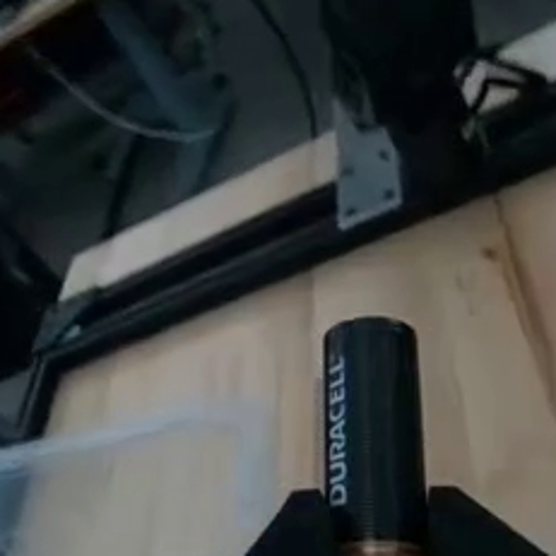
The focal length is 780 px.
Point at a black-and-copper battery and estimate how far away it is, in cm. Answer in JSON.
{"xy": [369, 420], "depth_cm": 10.5}
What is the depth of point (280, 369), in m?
0.531
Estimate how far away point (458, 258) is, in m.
0.508
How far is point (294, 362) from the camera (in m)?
0.529
